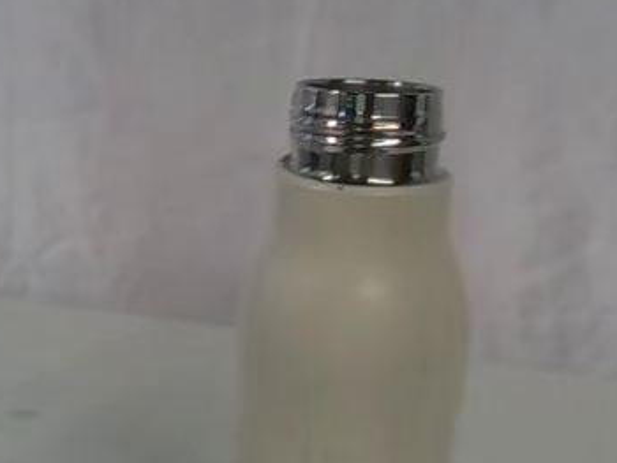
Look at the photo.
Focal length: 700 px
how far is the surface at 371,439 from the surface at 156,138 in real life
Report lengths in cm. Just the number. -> 46.4
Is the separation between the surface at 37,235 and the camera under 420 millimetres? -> nope
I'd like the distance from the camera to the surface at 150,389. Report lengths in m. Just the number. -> 0.465
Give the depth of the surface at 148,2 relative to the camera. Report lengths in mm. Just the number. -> 569
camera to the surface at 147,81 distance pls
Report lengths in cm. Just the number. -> 58.6
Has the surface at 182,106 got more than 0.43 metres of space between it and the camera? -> yep
